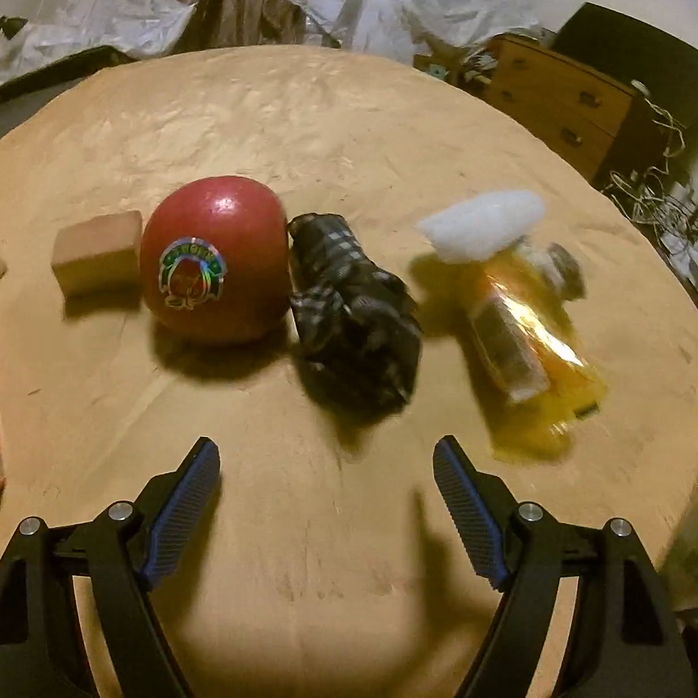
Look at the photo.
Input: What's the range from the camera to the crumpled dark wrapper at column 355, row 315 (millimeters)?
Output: 132
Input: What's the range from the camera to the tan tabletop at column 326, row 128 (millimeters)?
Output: 352
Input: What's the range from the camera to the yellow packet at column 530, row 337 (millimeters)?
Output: 144
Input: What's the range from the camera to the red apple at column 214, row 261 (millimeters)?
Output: 131
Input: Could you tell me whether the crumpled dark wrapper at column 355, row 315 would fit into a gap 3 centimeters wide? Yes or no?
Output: No.
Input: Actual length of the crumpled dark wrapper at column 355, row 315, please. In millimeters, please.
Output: 101
